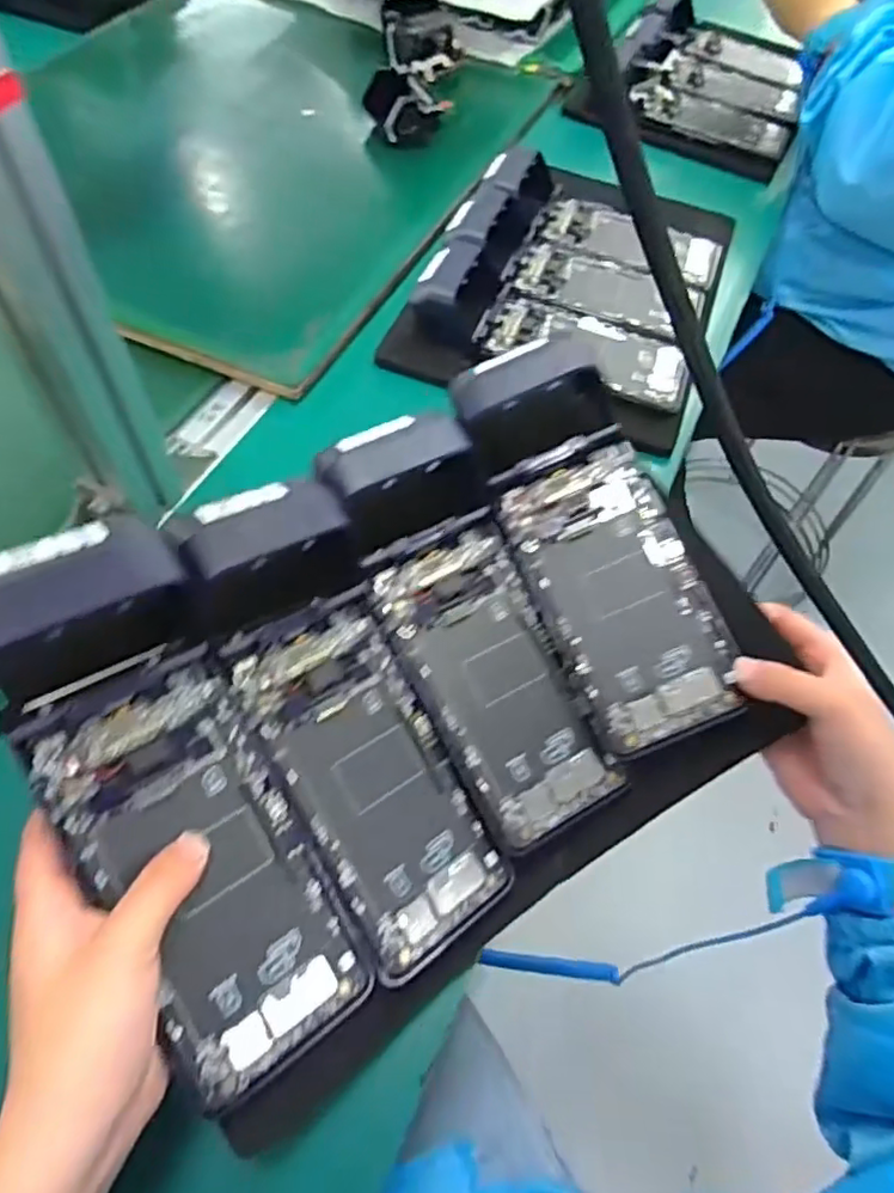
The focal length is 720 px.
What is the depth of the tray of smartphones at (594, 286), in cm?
62.7
